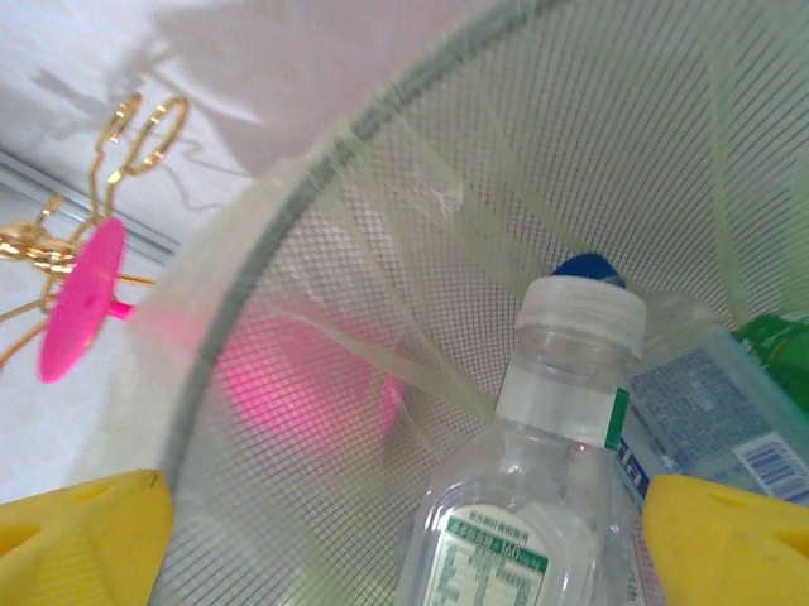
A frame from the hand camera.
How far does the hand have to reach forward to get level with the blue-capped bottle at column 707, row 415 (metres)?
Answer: 0.060 m
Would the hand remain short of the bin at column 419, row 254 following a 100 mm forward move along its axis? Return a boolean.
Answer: true
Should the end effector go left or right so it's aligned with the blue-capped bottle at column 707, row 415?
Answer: right
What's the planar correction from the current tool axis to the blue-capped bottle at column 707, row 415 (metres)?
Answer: right by 0.095 m / down by 0.026 m
